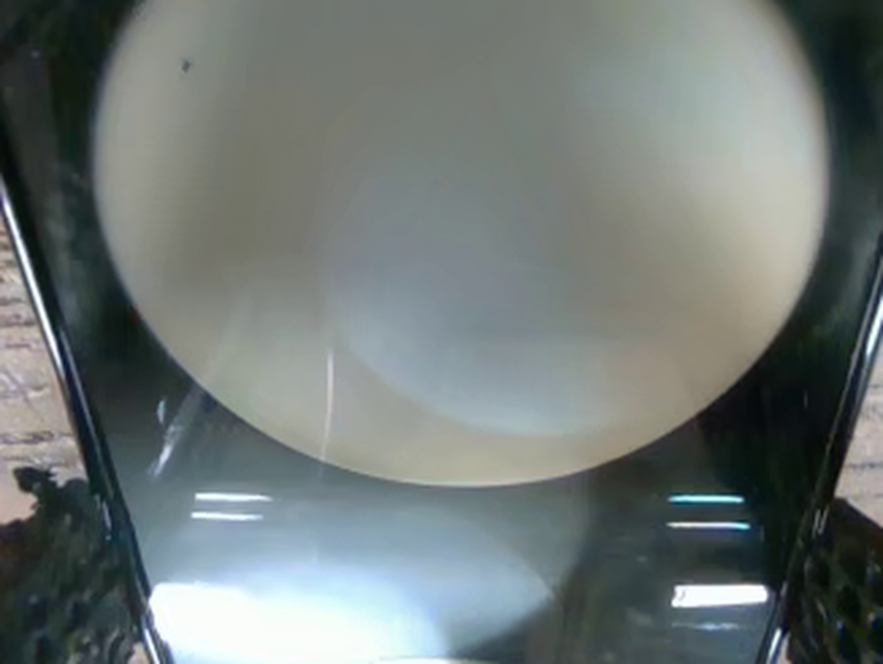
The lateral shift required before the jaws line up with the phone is 1 centimeter right.
